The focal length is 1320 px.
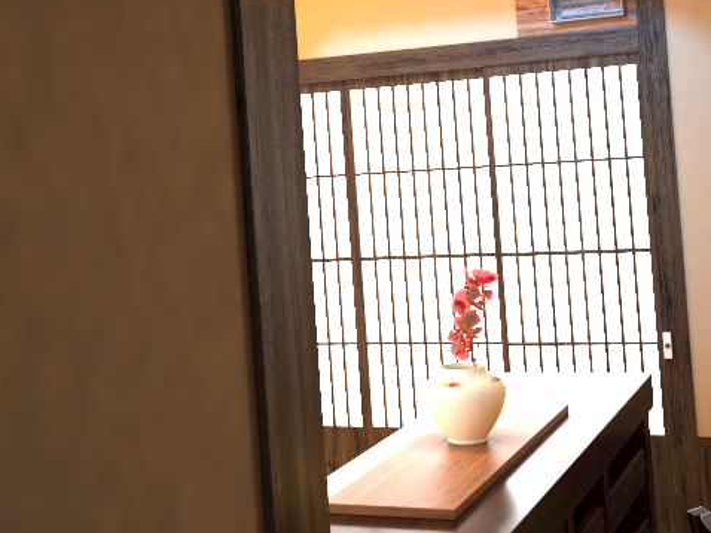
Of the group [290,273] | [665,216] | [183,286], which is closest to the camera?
[183,286]

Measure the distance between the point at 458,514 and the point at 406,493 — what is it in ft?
0.47

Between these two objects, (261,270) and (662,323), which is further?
(662,323)

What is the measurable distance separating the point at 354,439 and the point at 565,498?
3.29 m

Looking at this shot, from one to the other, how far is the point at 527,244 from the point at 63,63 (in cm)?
635

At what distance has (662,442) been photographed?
5553 mm

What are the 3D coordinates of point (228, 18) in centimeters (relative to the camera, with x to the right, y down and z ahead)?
(-17, -32, 169)

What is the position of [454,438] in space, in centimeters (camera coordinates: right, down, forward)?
(22, 38, 305)

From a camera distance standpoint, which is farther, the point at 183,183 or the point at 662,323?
the point at 662,323

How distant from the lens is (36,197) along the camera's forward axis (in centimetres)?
128

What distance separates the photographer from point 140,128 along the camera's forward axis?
1.47 metres

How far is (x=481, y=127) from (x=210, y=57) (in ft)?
20.3

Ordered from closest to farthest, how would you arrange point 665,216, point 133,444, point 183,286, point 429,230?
point 133,444 → point 183,286 → point 665,216 → point 429,230

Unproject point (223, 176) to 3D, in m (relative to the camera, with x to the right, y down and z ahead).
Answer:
(-0.17, -0.11, 1.66)

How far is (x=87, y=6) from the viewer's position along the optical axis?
1373 millimetres

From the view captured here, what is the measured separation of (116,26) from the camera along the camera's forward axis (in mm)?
1428

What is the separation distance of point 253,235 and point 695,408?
4.09 m

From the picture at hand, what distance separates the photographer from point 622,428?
11.3 feet

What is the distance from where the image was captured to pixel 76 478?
1.34 meters

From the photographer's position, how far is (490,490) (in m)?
2.72

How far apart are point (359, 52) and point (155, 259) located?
4438mm

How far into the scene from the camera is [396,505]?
2564 millimetres

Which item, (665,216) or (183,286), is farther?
(665,216)
